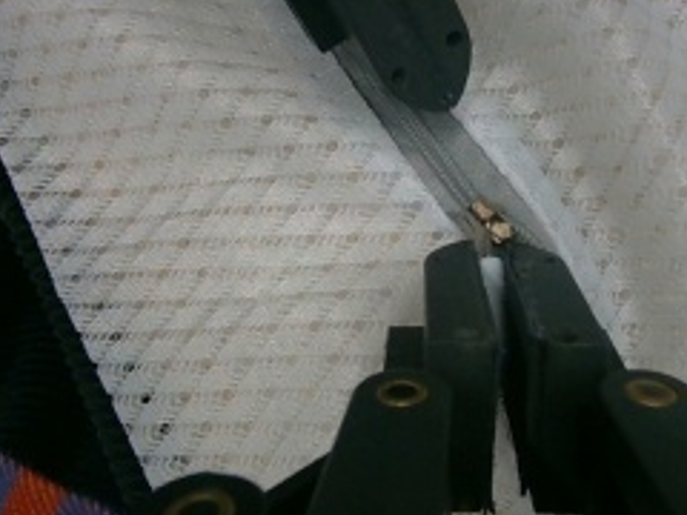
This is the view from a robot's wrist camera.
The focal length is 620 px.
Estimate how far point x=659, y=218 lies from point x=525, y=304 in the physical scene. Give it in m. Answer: approx 0.047m
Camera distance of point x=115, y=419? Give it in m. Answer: It's roughly 0.126m from the lens.
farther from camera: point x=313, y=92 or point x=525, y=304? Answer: Point x=313, y=92 is deeper.
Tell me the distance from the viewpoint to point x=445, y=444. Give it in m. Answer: 0.061m from the camera.
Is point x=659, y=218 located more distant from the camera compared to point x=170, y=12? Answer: No
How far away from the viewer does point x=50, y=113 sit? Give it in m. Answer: About 0.135m.
